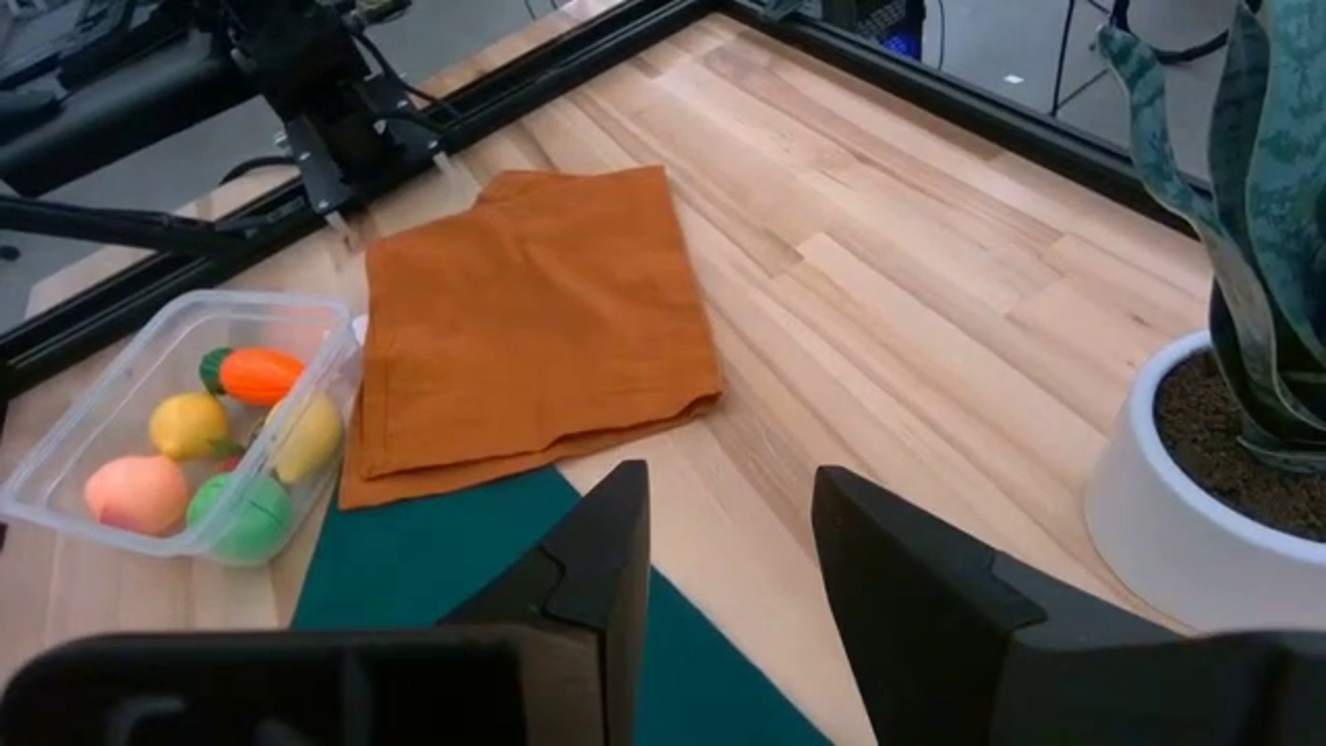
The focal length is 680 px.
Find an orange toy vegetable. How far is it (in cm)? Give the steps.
Pixel: (251, 374)
Opposite edges: (251, 349), (251, 403)
Size in pixels = 403 − 349 = 54 px
Actual size ≈ 3.7 cm
Depth = focal length × actual size / size in pixels = 680 × 3.7 / 54 = 46.6 cm
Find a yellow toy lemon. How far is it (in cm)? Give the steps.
Pixel: (191, 423)
Opposite edges: (189, 394), (189, 458)
Size in pixels = 458 − 394 = 64 px
Actual size ≈ 4.2 cm
Depth = focal length × actual size / size in pixels = 680 × 4.2 / 64 = 44.6 cm
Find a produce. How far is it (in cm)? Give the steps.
Pixel: (311, 438)
Opposite edges: (275, 471), (339, 412)
Size in pixels = √((339 − 275)² + (471 − 412)²) = 87 px
Actual size ≈ 5.1 cm
Depth = focal length × actual size / size in pixels = 680 × 5.1 / 87 = 39.9 cm
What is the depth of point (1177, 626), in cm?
25.9
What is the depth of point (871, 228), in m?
0.433
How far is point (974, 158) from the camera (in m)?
0.448
